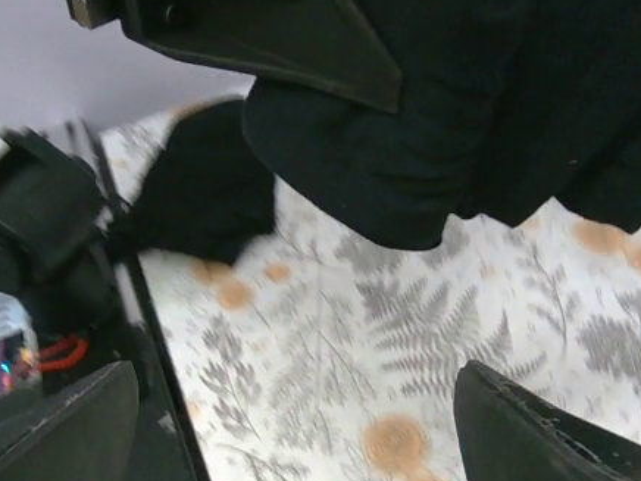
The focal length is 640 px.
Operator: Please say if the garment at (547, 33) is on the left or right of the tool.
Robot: Right
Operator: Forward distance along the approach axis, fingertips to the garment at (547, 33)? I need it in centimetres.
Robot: Approximately 5.9 cm
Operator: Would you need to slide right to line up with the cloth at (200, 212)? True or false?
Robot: False
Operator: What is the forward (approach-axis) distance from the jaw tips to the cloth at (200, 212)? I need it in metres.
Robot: Approximately 0.313 m
